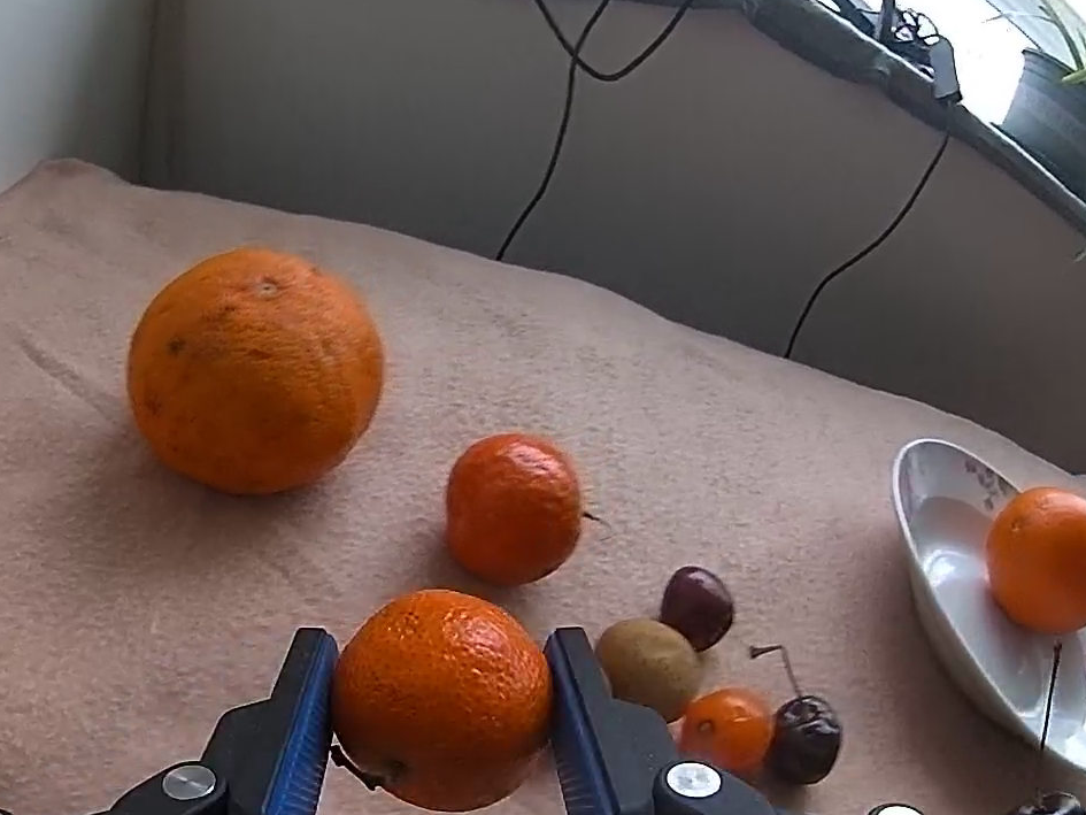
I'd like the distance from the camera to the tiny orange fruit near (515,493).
~17.9 centimeters

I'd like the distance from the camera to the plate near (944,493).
~27.2 centimeters

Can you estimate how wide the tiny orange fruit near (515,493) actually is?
~3.6 centimeters

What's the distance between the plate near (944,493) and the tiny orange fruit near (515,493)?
~23.7 centimeters

